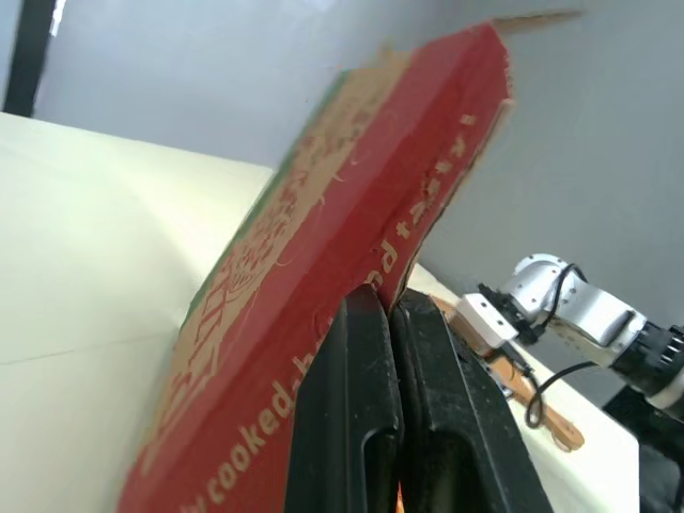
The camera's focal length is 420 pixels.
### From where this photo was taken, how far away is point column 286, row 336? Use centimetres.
11.8

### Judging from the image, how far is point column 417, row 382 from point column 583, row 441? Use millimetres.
576

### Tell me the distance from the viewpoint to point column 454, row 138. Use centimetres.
10.1

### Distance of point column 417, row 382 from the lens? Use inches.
2.5

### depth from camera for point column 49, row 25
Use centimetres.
60.9

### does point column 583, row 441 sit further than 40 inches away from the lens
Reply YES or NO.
NO

